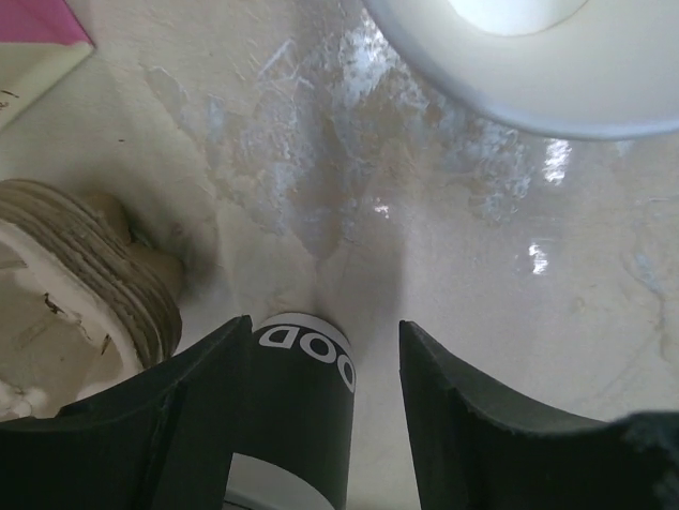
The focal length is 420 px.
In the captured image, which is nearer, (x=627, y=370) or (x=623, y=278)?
(x=623, y=278)

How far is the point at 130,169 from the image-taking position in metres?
0.209

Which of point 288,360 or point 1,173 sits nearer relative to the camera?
point 288,360

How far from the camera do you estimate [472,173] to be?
0.582 feet

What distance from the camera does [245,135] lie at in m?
0.189

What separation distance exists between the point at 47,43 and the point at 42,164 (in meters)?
0.079

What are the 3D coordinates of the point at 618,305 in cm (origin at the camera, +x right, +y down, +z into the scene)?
(13.2, 2.4, 19.2)

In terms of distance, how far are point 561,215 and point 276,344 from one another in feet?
0.458

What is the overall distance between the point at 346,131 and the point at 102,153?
0.124m

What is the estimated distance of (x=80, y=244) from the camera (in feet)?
0.528

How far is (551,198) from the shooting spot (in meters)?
0.176

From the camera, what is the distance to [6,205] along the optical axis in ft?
0.505

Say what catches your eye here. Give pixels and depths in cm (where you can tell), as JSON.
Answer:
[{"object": "white lettered band", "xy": [303, 369]}, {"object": "brown moulded pulp cup carrier", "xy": [73, 297], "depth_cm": 15.6}]

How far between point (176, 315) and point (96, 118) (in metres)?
0.102

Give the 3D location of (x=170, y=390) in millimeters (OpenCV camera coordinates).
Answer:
(-33, 27, 82)

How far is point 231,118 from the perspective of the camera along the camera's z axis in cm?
18.6

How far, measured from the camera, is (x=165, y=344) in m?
0.182
